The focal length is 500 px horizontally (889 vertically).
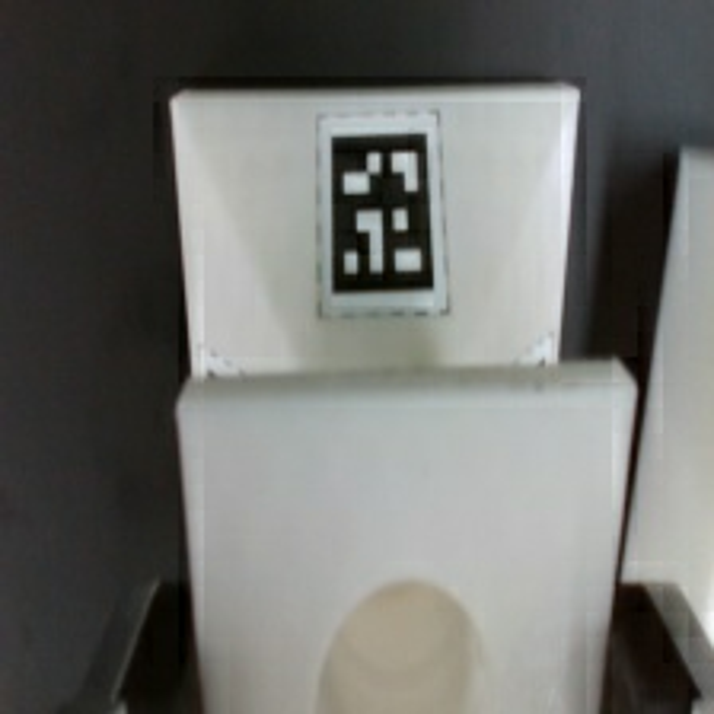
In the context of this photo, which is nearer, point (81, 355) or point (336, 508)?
point (336, 508)

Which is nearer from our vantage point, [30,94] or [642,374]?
[30,94]

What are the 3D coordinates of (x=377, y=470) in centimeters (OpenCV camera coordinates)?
(0.2, 1.1, 8.0)

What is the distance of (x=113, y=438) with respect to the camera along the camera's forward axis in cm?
12.6

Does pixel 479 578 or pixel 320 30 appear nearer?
pixel 479 578

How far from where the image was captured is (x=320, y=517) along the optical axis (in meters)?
0.081

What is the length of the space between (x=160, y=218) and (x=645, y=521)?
0.414 ft

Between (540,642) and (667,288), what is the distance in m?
0.069

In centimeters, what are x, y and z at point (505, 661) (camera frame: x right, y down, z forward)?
(2.5, 3.0, 8.7)

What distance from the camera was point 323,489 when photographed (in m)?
0.080

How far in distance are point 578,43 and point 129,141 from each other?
0.334 feet

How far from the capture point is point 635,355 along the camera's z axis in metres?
0.129

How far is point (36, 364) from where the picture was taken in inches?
4.79

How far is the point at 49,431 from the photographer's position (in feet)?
0.411

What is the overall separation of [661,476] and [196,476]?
11.0 cm

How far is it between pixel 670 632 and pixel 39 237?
139 mm

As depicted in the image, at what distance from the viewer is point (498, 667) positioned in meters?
0.087

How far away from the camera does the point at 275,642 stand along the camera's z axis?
8.5 centimetres

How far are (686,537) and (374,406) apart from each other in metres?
0.086

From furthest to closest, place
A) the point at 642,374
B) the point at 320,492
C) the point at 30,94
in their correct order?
the point at 642,374
the point at 30,94
the point at 320,492

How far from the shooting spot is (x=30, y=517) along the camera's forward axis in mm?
129

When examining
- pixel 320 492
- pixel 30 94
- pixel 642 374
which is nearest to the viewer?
pixel 320 492

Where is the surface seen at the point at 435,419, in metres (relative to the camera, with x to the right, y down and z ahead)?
(0.011, 0.006, 0.079)
